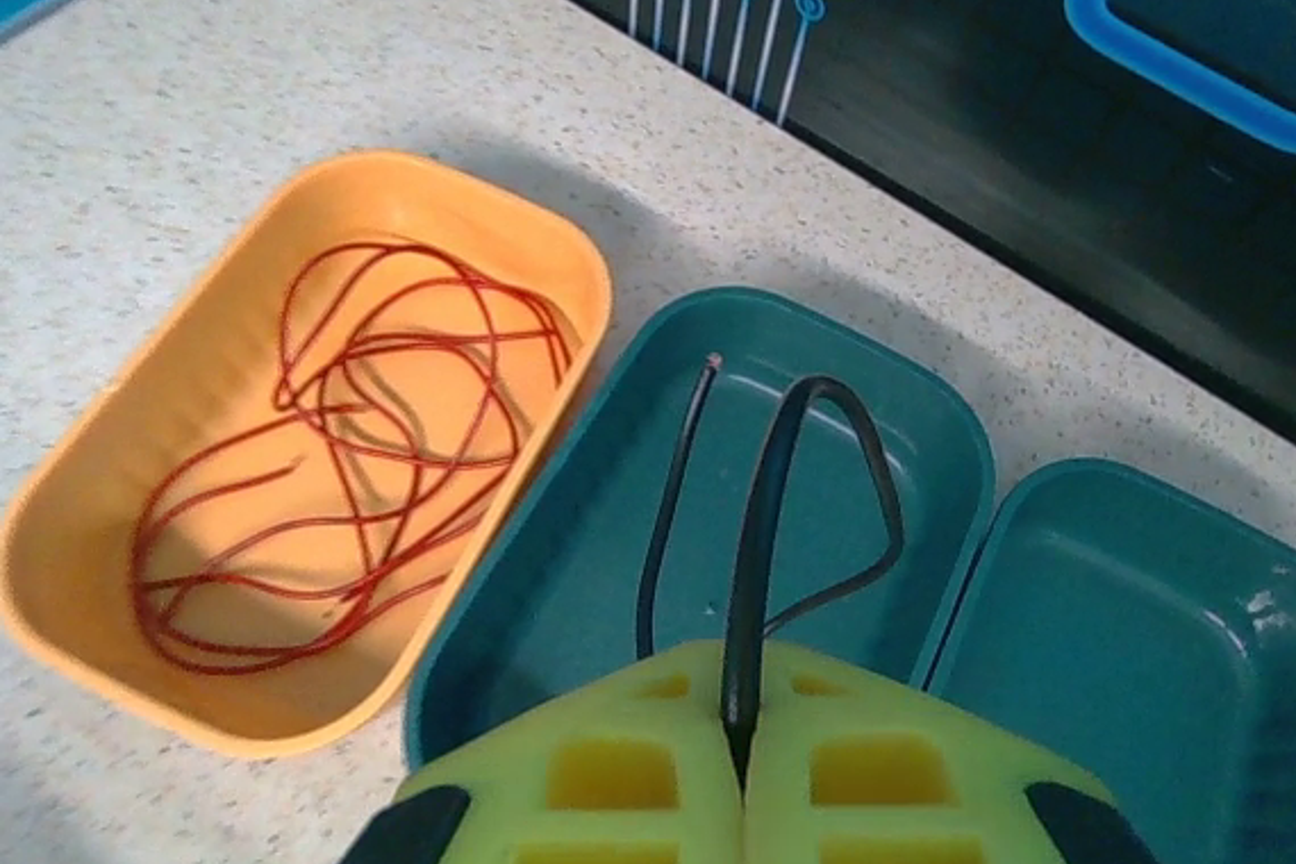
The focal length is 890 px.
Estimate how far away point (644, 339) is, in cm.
37.9
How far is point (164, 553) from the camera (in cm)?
37.8
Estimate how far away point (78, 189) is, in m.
0.459
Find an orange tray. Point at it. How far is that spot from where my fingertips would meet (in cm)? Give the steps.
Where the fingertips would meet: at (744, 687), depth ~ 9.3 cm
Orange tray: at (198, 380), depth ~ 38.5 cm
Ahead = object depth - fingertip depth = 38.5 - 9.3 = 29.2 cm
Right of the fingertips ~ -23.3 cm
Down from the fingertips ~ -2.4 cm
Total distance = sqrt(ahead**2 + right**2 + down**2) = sqrt(29.2**2 + (-23.3)**2 + (-2.4)**2) = 37.4 cm
